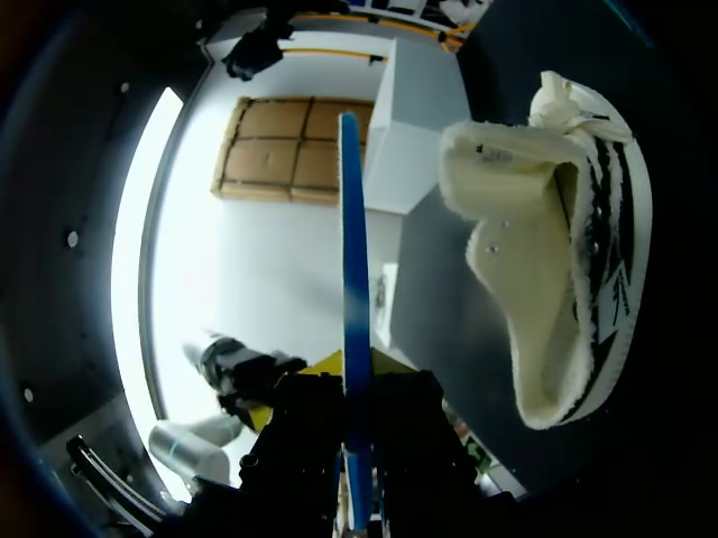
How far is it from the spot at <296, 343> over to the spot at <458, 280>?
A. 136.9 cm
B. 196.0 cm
A

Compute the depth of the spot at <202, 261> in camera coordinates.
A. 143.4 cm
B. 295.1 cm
A

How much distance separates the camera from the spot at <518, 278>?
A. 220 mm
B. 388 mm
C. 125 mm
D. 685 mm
C

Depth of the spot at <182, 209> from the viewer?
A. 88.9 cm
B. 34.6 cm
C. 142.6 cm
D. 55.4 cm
C

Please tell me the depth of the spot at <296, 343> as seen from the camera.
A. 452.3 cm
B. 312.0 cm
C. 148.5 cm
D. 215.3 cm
C

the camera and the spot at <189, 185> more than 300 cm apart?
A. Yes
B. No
B

